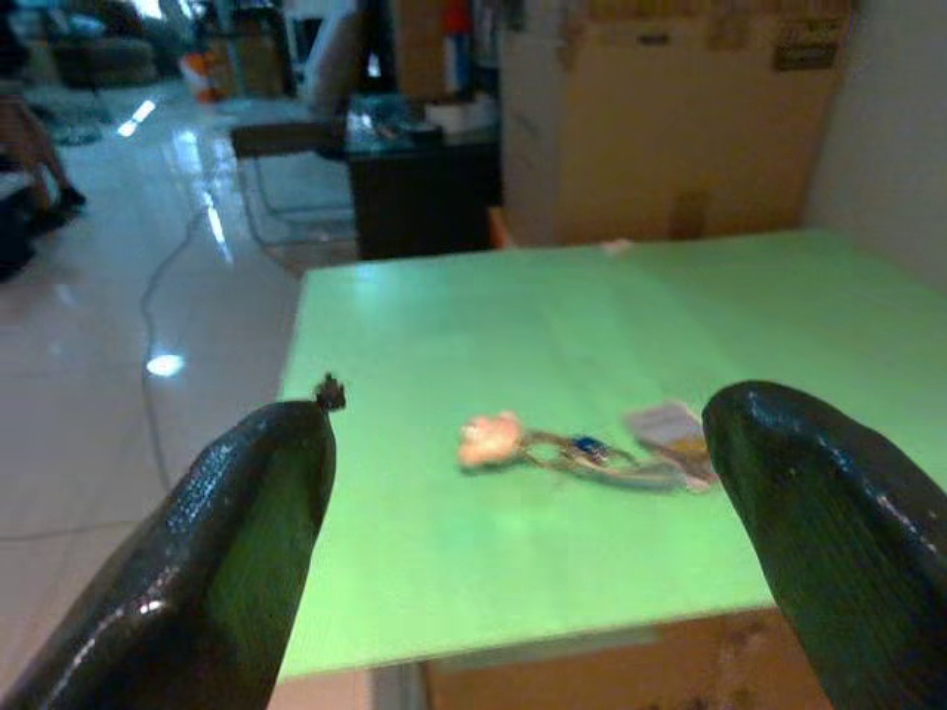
Q1. At what distance from the camera does the pale pink charm appear?
A1. 37.6cm

Q2. Distance of the tag seen at [669, 429] from the lens?
A2. 38.7cm

Q3. What's the minimum gripper opening that fits around the pale pink charm?
A3. 3.7cm

